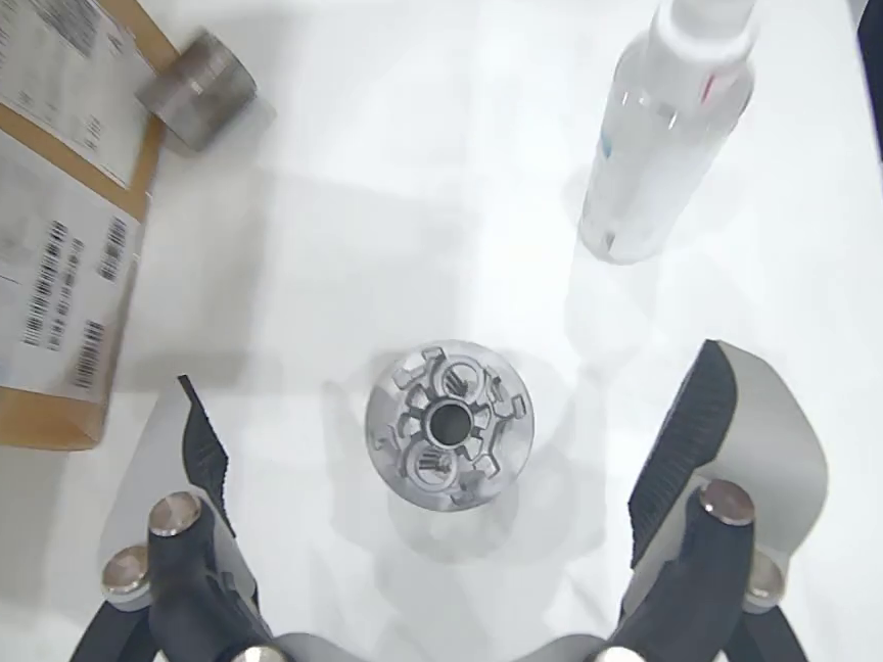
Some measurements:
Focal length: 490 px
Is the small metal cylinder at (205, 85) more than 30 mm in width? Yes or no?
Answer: Yes.
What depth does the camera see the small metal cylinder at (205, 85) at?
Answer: 24.2 cm.
